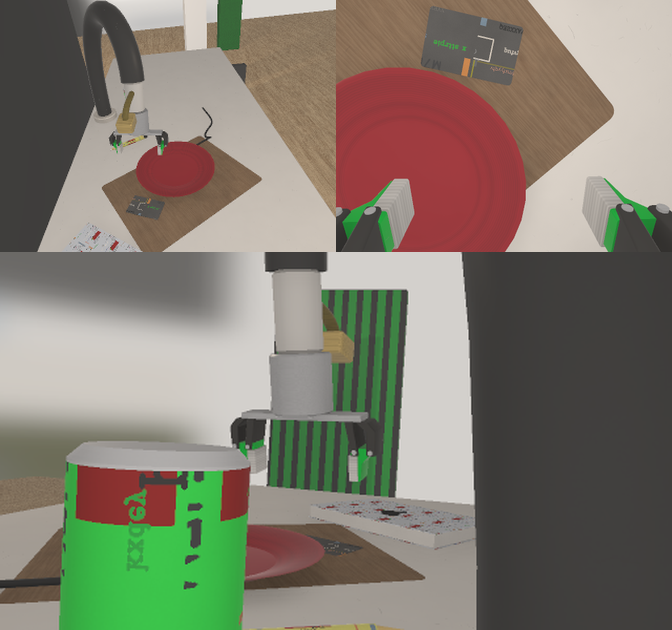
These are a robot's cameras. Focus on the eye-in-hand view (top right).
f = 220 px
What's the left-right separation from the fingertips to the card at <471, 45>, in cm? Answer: Laterally, the card at <471, 45> lies away from the gripper tips by 2cm to the left.
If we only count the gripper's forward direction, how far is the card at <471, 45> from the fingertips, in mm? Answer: Counting only the direction the gripper points, the card at <471, 45> is ahead of the jaw tips by 111mm.
